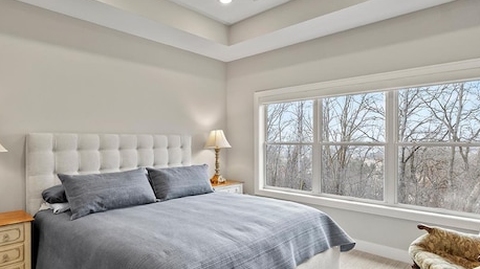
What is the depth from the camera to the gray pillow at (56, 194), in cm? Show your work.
Opposite edges: (41, 194), (65, 194)
Actual size across the line of sight ≈ 23.3 cm
Apparent size = 65 - 41 = 24 px
Focal length ≈ 290 px
Distance = focal length * actual size / apparent size = 290 * 23.3 / 24 = 281.5 cm
